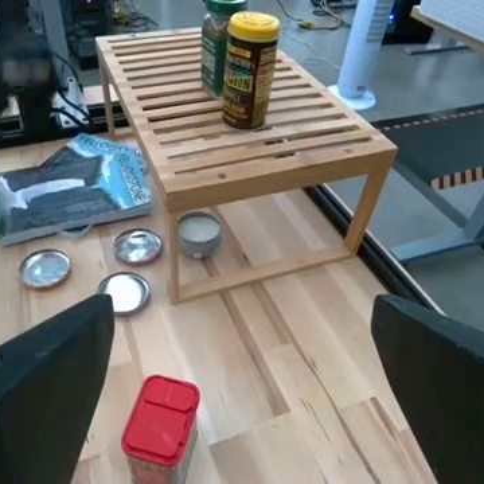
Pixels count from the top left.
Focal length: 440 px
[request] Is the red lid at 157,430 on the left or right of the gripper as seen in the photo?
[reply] left
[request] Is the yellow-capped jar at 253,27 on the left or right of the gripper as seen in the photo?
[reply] right
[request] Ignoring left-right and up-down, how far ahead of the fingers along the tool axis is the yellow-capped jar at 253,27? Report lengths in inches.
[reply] about 13.7 in
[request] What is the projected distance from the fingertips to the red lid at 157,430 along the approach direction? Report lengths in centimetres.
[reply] about 15.8 cm
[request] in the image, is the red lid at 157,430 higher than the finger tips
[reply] no
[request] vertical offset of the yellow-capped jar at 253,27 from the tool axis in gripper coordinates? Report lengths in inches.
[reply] up by 3.9 in
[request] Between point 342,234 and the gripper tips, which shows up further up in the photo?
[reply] point 342,234
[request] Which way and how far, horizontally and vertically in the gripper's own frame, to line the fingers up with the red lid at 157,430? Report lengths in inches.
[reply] left by 1.8 in, then down by 7.5 in
